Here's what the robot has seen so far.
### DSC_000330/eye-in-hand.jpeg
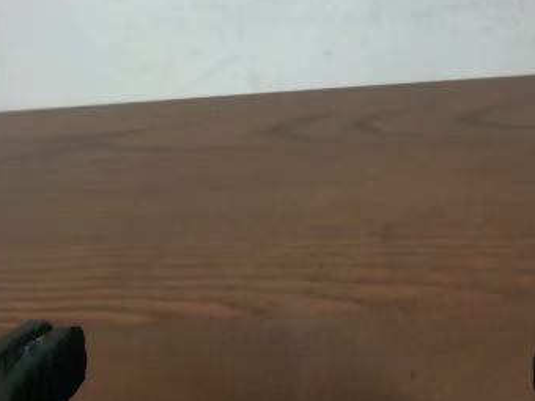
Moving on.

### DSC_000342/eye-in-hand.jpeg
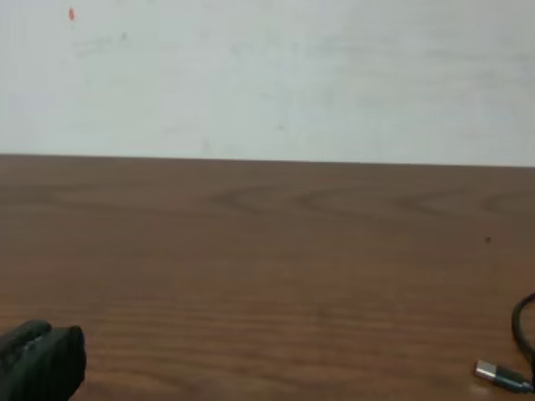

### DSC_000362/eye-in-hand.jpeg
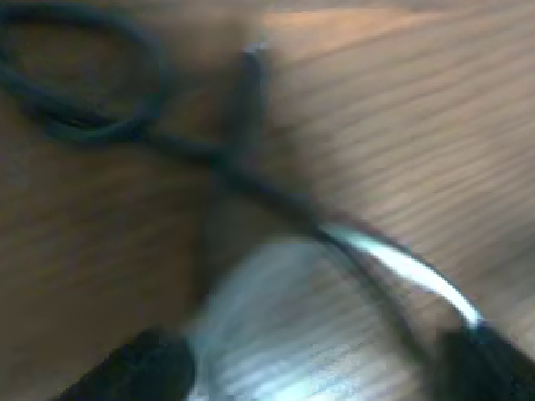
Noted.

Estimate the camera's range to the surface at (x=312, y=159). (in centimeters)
13.5 cm or so.
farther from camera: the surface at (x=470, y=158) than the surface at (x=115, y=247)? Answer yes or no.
yes
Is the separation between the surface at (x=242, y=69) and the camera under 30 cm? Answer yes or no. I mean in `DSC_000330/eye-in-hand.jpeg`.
no
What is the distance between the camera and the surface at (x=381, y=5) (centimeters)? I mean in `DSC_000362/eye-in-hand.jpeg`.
Roughly 14.3 cm from the viewpoint.
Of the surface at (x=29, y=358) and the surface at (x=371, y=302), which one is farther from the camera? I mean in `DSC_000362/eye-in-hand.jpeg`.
I think the surface at (x=371, y=302).
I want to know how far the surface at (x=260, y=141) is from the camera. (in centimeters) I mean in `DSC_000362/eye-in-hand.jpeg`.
Roughly 13.1 cm from the viewpoint.
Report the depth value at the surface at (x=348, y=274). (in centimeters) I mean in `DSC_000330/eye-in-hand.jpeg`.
Somewhere near 34.3 cm.
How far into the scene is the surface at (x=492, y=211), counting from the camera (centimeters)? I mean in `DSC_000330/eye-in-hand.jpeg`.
Depth: 37.8 cm.
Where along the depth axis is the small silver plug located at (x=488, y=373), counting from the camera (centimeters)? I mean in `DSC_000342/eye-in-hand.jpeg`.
About 33.3 cm.
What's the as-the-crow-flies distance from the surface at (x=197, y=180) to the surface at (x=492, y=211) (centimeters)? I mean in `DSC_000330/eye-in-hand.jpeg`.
Looks like 25.2 cm.
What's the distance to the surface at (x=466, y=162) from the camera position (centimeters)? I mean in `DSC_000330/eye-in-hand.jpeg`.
The depth is 43.6 cm.
